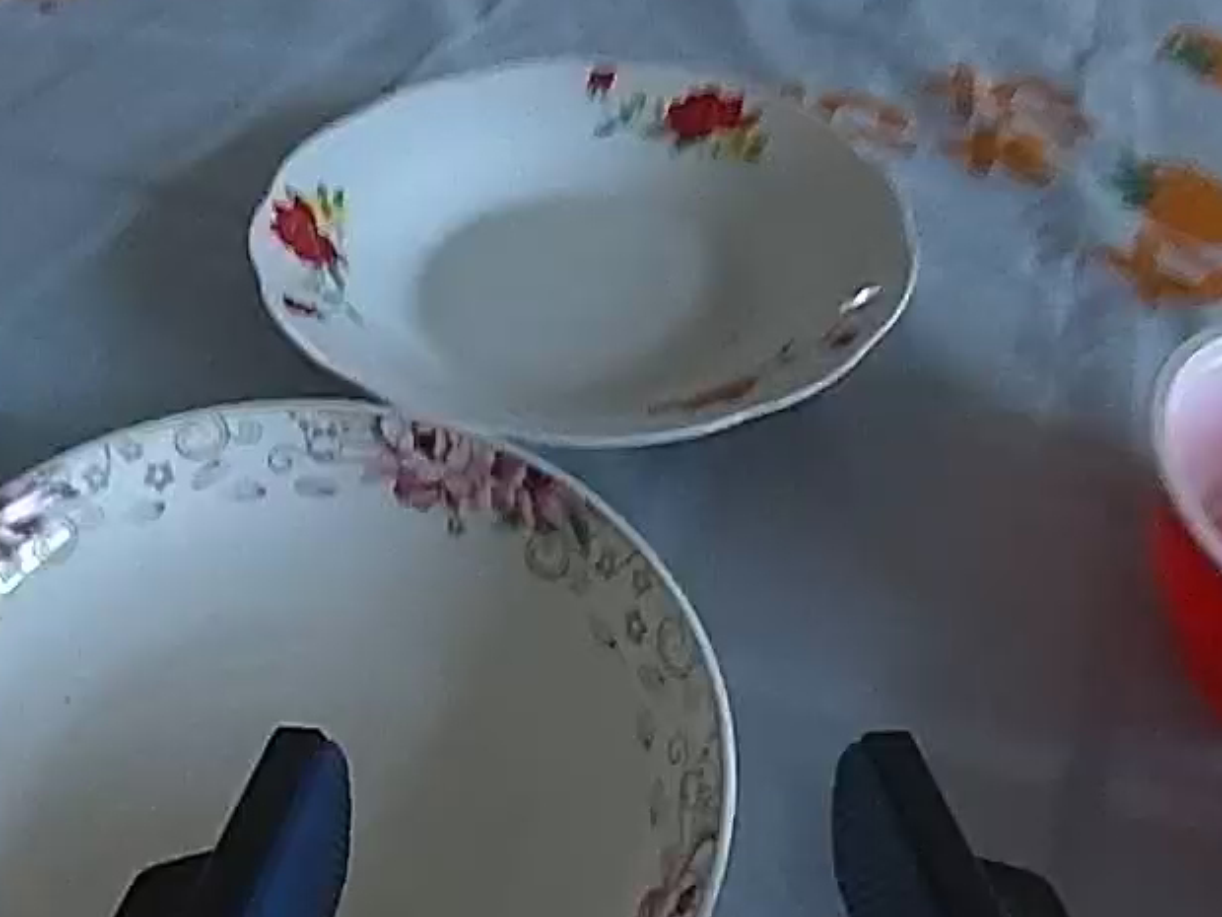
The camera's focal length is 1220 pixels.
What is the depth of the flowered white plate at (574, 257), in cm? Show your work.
True span ≈ 17.2 cm
Edge pixels: (251, 253), (913, 253)
Span in pixels = 913 - 251 = 662 px
Depth = focal length * true span / span in pixels = 1220 * 17.2 / 662 = 31.7 cm
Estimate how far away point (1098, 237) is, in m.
0.36
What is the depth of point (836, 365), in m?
0.27
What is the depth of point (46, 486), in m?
0.24
